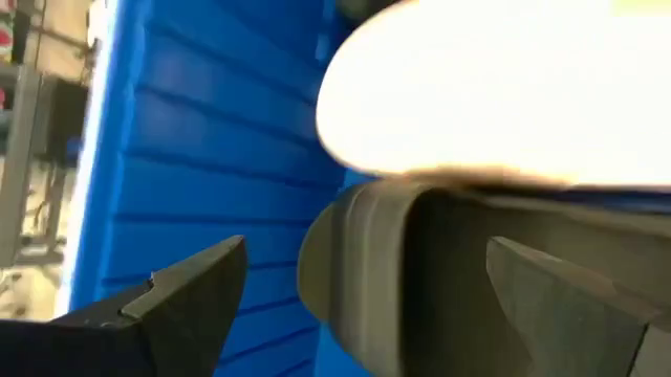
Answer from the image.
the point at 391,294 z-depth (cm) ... 12.9
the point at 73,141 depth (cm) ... 202.8
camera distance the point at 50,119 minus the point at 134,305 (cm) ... 187.9
